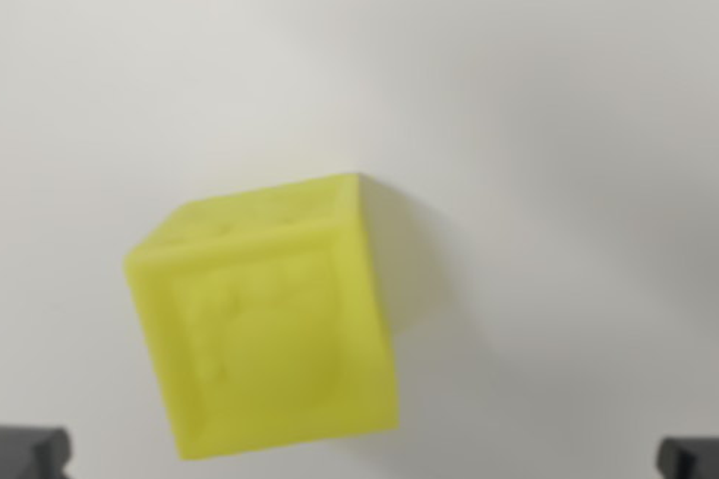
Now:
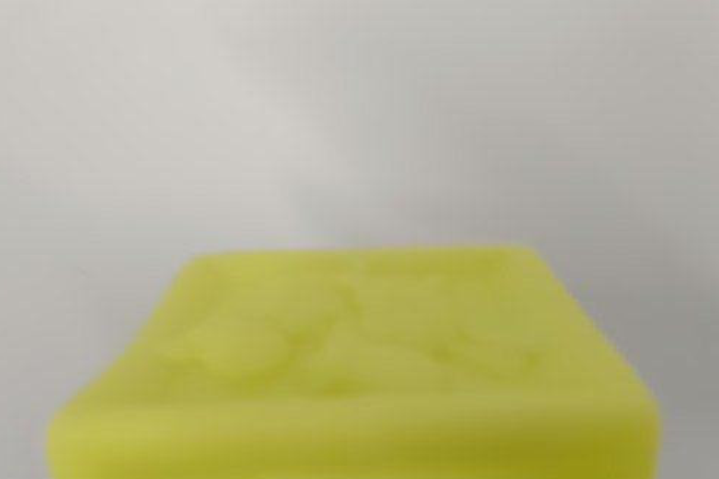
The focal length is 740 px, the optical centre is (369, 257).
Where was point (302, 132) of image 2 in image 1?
[211, 159]
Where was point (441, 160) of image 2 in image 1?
[330, 163]
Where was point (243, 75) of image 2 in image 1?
[154, 121]
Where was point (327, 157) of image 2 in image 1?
[235, 176]
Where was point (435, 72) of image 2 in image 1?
[310, 92]
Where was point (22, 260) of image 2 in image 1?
[5, 301]
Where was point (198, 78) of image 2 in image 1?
[117, 129]
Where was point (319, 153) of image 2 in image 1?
[229, 173]
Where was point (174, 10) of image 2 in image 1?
[88, 79]
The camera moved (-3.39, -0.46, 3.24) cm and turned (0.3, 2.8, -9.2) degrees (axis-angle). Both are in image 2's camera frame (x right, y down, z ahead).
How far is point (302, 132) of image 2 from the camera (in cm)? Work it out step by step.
Same point in image 1: (211, 159)
Lens distortion: small
Without the rotation = (211, 159) rotated by (-0.3, -2.8, 9.2) degrees = (191, 135)
Disparity in x = 191 − 302 = -111 px
Pixels from centre = 191 − 369 = -178 px
Depth = (focal length × move right − pixels from centre × move ahead) / disparity = (740 × (-3.39) − (-178) × 3.24) / (-111) = (-2508.6 − (-576.72)) / (-111) = -1931.88 / (-111) = 17.4 cm
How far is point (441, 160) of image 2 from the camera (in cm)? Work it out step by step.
Same point in image 1: (330, 163)
Lens distortion: small
Without the rotation = (330, 163) rotated by (-0.3, -2.8, 9.2) degrees = (309, 159)
Disparity in x = 309 − 441 = -132 px
Pixels from centre = 309 − 369 = -60 px
Depth = (focal length × move right − pixels from centre × move ahead) / disparity = (740 × (-3.39) − (-60) × 3.24) / (-132) = (-2508.6 − (-194.4)) / (-132) = -2314.2 / (-132) = 17.5 cm
